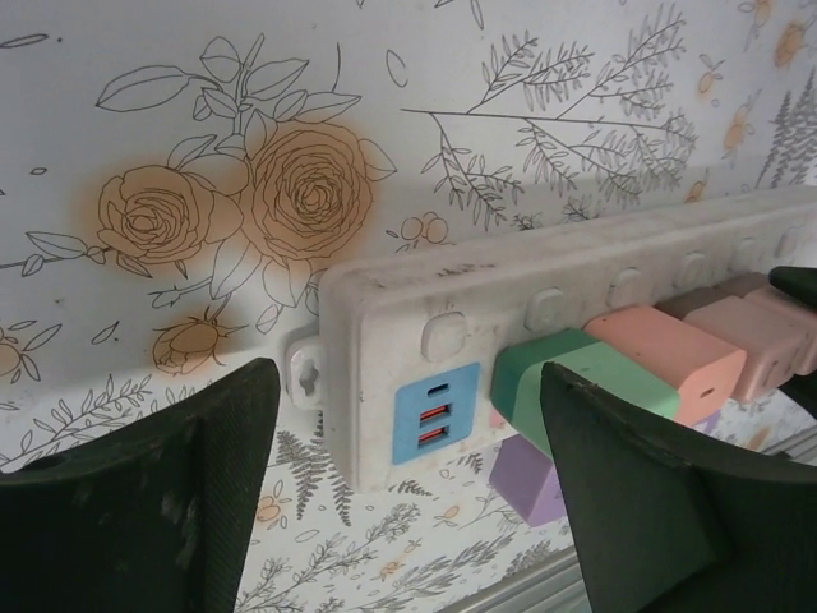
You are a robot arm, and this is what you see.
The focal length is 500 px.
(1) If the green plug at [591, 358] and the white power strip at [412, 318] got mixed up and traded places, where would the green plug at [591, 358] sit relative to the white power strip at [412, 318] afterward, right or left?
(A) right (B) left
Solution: (B) left
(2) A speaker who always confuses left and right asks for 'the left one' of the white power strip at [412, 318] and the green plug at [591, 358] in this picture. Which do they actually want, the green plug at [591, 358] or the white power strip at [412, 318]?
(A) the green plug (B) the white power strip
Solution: (A) the green plug
